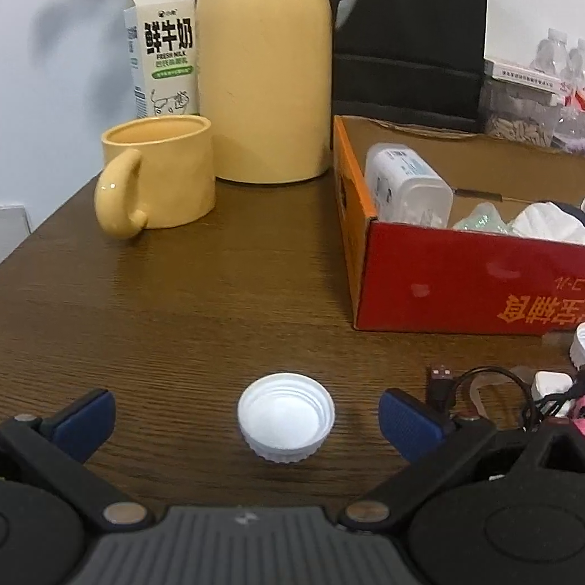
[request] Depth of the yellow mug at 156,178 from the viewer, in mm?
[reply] approx. 314 mm
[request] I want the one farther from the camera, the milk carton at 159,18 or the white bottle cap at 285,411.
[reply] the milk carton
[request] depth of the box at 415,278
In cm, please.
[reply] approx. 20.4 cm
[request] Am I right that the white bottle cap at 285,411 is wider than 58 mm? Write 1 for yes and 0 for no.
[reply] 0
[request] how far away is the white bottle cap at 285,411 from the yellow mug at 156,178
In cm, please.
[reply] approx. 21.8 cm
